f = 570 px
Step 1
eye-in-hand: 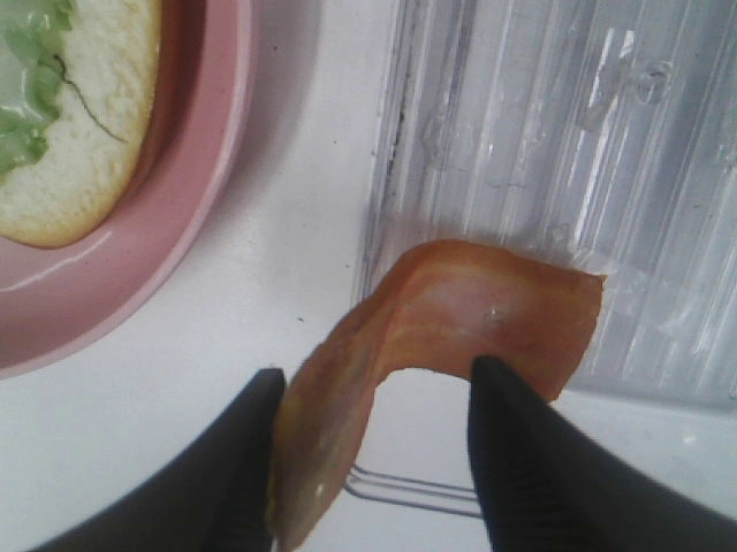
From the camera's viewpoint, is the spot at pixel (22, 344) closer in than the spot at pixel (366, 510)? Yes
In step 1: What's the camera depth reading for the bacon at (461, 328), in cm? About 16.9 cm
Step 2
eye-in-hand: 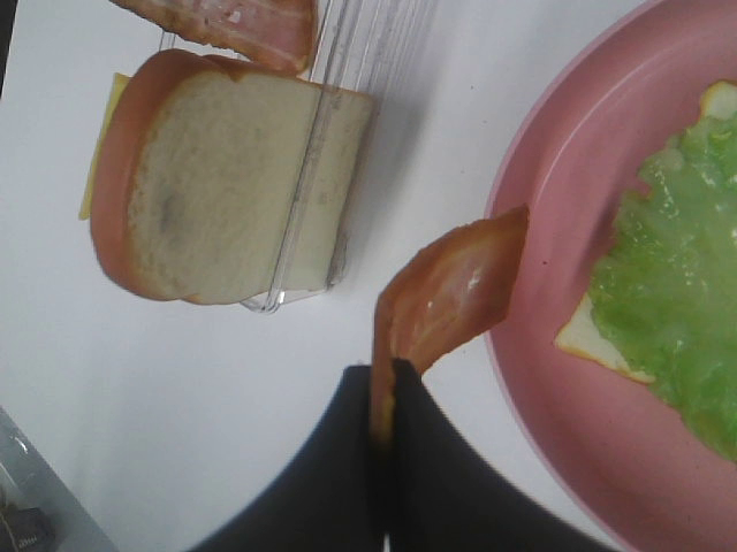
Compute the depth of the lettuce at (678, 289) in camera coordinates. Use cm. About 19.3 cm
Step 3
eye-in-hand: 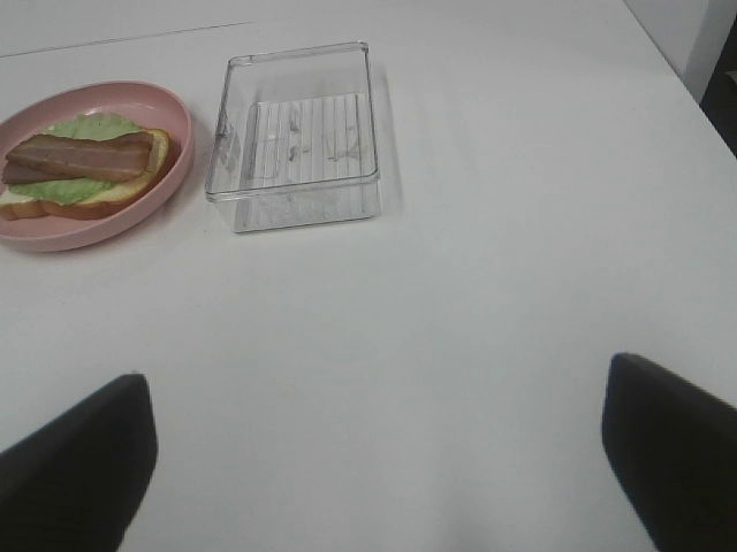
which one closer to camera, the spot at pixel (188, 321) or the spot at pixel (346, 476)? The spot at pixel (346, 476)
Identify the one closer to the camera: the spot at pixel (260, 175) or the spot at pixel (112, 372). The spot at pixel (112, 372)
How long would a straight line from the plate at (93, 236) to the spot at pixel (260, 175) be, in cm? About 14.2 cm
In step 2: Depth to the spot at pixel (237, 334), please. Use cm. About 36.4 cm
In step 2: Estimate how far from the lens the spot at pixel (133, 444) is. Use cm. About 42.9 cm
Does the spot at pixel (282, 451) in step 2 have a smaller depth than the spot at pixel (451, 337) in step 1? No
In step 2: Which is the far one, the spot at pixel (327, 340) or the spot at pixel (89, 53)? The spot at pixel (89, 53)
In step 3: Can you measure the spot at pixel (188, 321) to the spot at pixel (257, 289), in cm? About 5.3 cm
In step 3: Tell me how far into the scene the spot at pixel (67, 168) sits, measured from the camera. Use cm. About 49.1 cm
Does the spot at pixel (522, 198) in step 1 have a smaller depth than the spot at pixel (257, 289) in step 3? Yes
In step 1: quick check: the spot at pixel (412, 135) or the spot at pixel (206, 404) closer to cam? The spot at pixel (412, 135)
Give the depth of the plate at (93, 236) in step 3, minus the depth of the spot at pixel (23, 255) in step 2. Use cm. -7.6 cm
